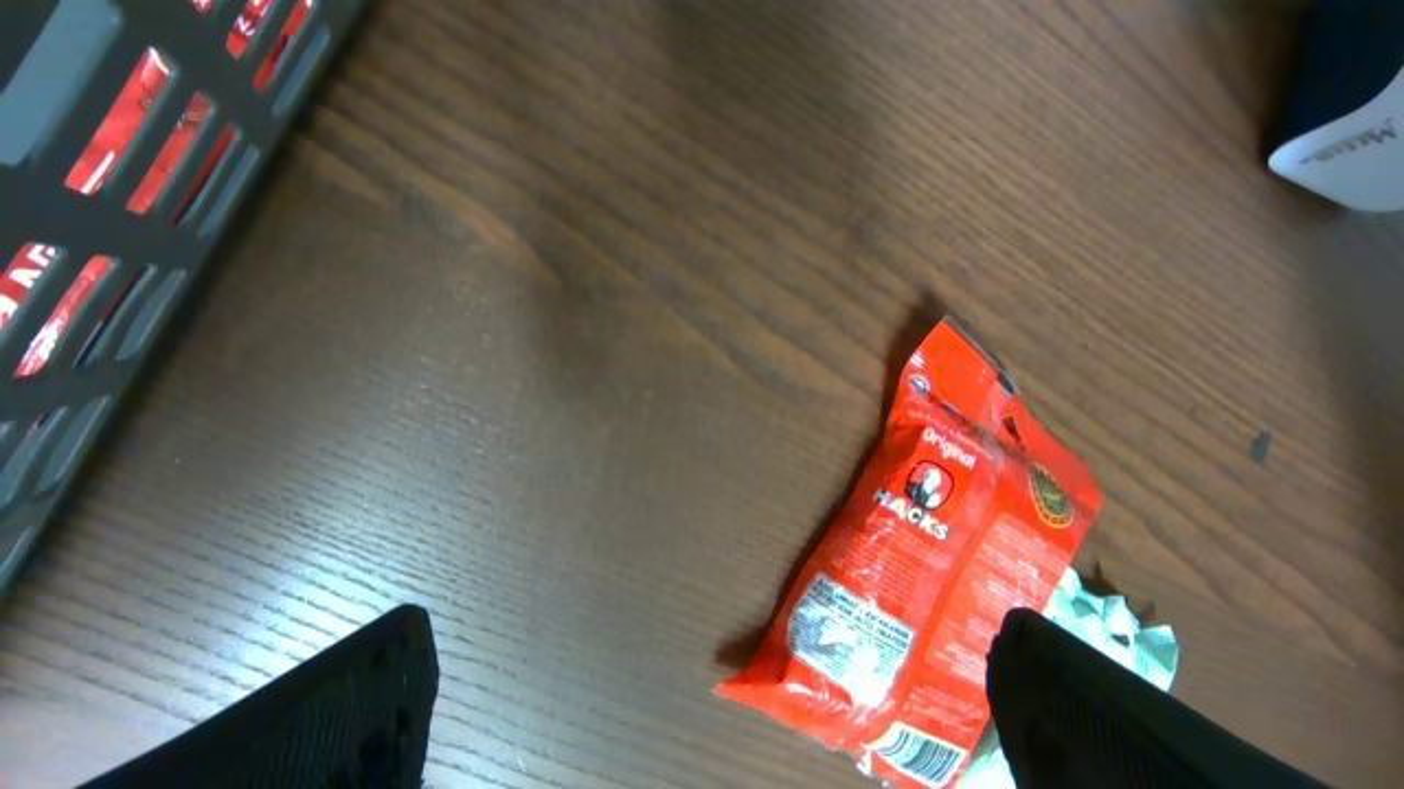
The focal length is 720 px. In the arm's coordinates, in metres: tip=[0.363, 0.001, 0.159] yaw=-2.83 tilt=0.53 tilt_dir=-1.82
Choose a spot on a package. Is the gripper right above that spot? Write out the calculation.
Package: pixel (139, 95)
Where the gripper would land: (565, 480)
Error right in the image ≈ -0.082 m
Error up in the image ≈ 0.081 m
Image right, in the arm's axes = (cos(yaw), sin(yaw)) = (cos(-2.83), sin(-2.83)) = (-0.952, -0.307)
Image up, in the arm's axes = (-sin(yaw), cos(yaw)) = (0.307, -0.952)
Move = error right * image right + error up * image up = -0.082 * (-0.952, -0.307) + 0.081 * (0.307, -0.952) = (0.103, -0.052) m
New position = tip + move = (0.363, 0.001) + (0.103, -0.052) = (0.466, -0.051) m
Length of the move = sqrt(0.103^2 + (-0.052)^2) = 0.115 m
Lined up (within 0.02 m)? 0.115 >= 0.02, so no
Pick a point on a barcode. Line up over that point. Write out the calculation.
Barcode: pixel (913, 752)
Where the gripper would land: (565, 480)
Error right in the image ≈ 0.127 m
Error up in the image ≈ -0.105 m
Image right, in the arm's axes = (cos(yaw), sin(yaw)) = (cos(-2.83), sin(-2.83)) = (-0.952, -0.307)
Image up, in the arm's axes = (-sin(yaw), cos(yaw)) = (0.307, -0.952)
Move = error right * image right + error up * image up = 0.127 * (-0.952, -0.307) + (-0.105) * (0.307, -0.952) = (-0.153, 0.061) m
New position = tip + move = (0.363, 0.001) + (-0.153, 0.061) = (0.210, 0.062) m
Length of the move = sqrt((-0.153)^2 + 0.061^2) = 0.165 m
Lined up to begin with (within 0.02 m)? 0.165 >= 0.02, so no
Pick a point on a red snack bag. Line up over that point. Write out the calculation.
Red snack bag: pixel (968, 516)
Where the gripper would land: (565, 480)
Error right in the image ≈ 0.143 m
Error up in the image ≈ -0.013 m
Image right, in the arm's axes = (cos(yaw), sin(yaw)) = (cos(-2.83), sin(-2.83)) = (-0.952, -0.307)
Image up, in the arm's axes = (-sin(yaw), cos(yaw)) = (0.307, -0.952)
Move = error right * image right + error up * image up = 0.143 * (-0.952, -0.307) + (-0.013) * (0.307, -0.952) = (-0.140, -0.032) m
New position = tip + move = (0.363, 0.001) + (-0.140, -0.032) = (0.223, -0.031) m
Length of the move = sqrt((-0.140)^2 + (-0.032)^2) = 0.144 m
Lined up to begin with (within 0.02 m)? 0.144 >= 0.02, so no
